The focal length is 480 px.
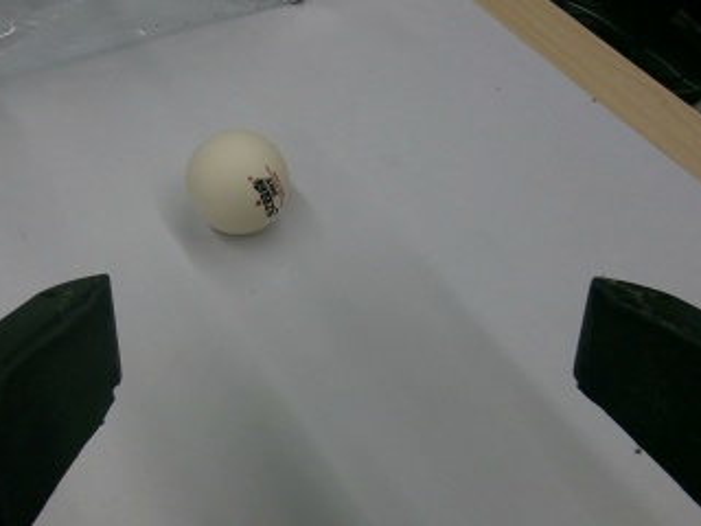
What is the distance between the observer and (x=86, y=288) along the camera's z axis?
76 millimetres

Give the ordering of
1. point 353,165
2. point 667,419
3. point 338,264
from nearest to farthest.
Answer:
point 667,419
point 338,264
point 353,165

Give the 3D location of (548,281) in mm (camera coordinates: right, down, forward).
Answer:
(85, 8, 213)

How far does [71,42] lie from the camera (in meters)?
0.225

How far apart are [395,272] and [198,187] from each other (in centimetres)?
8.5

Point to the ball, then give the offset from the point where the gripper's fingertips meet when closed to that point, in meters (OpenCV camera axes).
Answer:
(237,183), offset (-0.038, -0.037, 0.052)

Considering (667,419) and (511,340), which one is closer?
(667,419)

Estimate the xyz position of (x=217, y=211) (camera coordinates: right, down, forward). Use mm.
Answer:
(-49, -19, 170)

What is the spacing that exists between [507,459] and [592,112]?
0.204 metres

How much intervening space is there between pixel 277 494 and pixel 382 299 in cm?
8.1

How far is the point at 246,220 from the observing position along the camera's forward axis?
6.73 inches

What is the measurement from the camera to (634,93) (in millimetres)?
333

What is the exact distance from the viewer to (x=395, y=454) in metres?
0.162

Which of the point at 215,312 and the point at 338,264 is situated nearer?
the point at 215,312

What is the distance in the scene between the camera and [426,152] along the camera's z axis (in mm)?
237

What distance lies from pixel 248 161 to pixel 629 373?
0.422 feet

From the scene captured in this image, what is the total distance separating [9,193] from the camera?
177mm

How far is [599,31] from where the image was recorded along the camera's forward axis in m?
1.488
